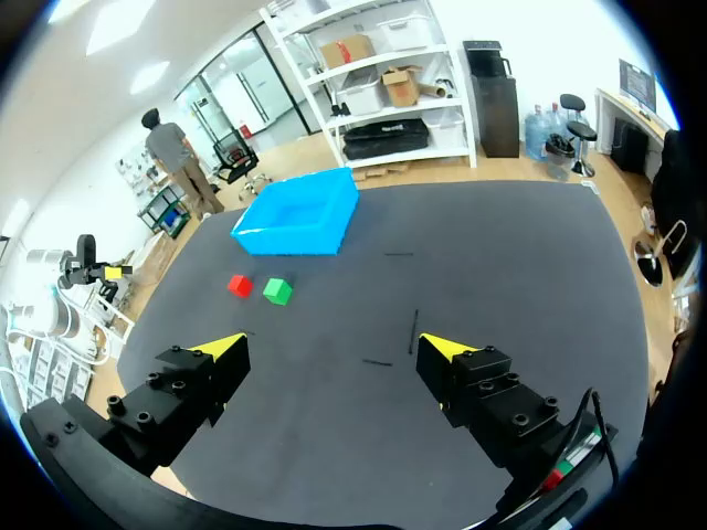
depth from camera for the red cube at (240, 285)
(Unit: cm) 40.1 cm
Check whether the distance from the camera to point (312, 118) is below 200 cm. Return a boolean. false
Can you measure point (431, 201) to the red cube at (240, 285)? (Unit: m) 0.379 m
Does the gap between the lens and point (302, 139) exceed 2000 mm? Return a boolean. true
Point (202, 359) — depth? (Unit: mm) 71 mm
